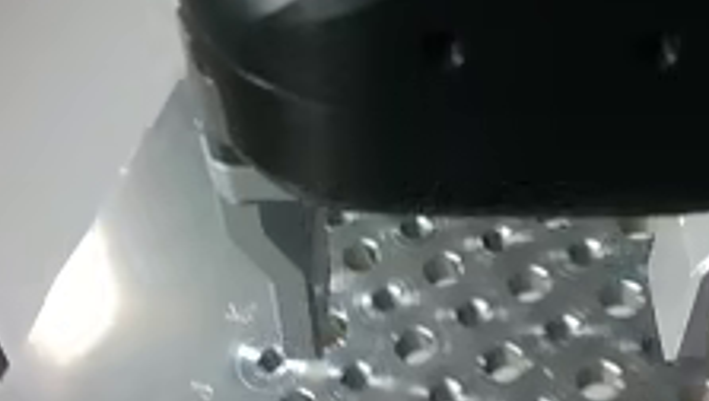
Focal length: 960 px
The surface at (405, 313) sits 0.210 m from the camera.
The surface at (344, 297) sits 0.217 m from the camera.
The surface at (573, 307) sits 0.200 m from the camera.
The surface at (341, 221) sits 0.231 m from the camera.
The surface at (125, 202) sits 0.252 m from the camera.
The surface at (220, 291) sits 0.226 m from the camera.
